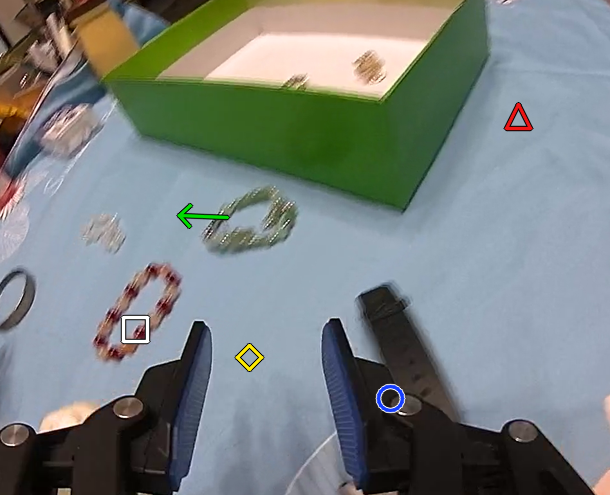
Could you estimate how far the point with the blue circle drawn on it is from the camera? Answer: 8.5 centimetres
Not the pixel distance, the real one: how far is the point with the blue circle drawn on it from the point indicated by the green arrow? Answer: 21.4 centimetres
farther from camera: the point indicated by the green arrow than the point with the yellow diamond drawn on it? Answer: Yes
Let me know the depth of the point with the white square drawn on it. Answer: 21.1 centimetres
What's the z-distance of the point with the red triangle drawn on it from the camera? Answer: 23.4 centimetres
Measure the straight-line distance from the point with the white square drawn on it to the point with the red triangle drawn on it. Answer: 28.2 centimetres
